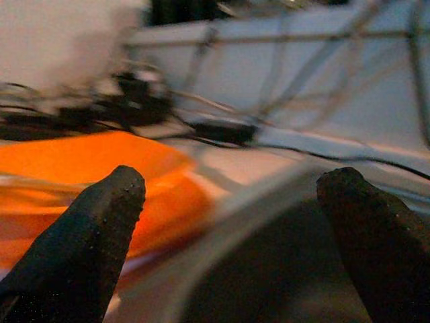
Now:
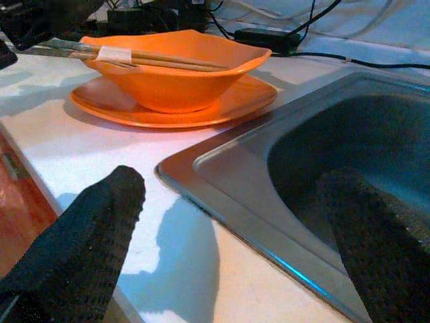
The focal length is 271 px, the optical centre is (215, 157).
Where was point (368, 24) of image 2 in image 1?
[318, 118]
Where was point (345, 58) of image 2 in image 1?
[299, 150]
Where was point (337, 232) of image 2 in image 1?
on the gripper
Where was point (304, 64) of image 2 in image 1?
[258, 158]
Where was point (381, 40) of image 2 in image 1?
[333, 133]
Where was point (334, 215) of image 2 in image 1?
on the gripper
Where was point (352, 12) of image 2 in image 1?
[301, 107]
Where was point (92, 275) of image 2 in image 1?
on the gripper
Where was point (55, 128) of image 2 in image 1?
out of view
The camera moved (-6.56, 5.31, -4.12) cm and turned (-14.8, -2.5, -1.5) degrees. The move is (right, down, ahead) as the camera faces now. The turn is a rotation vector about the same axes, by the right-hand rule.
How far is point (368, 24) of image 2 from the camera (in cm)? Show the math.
Same point in image 1: (318, 118)
Lens distortion: small
With the camera's turn undone = (318, 118) rotated by (14.8, 2.5, 1.5) degrees = (342, 44)
Parallax in x = 342 − 368 = -26 px
Pixels from centre = 342 − 215 = 127 px
Depth = (focal length × move right − pixels from centre × move ahead) ÷ parallax = (271 × (-6.56) − 127 × (-4.12)) ÷ (-26) = (-1777.76 − (-523.24)) ÷ (-26) = -1254.52 ÷ (-26) = 48.3 cm
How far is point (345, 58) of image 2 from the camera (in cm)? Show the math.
Same point in image 1: (299, 150)
Lens distortion: small
With the camera's turn undone = (299, 150) rotated by (14.8, 2.5, 1.5) degrees = (317, 80)
Parallax in x = 317 − 345 = -28 px
Pixels from centre = 317 − 215 = 102 px
Depth = (focal length × move right − pixels from centre × move ahead) ÷ parallax = (271 × (-6.56) − 102 × (-4.12)) ÷ (-28) = (-1777.76 − (-420.24)) ÷ (-28) = -1357.52 ÷ (-28) = 48.5 cm
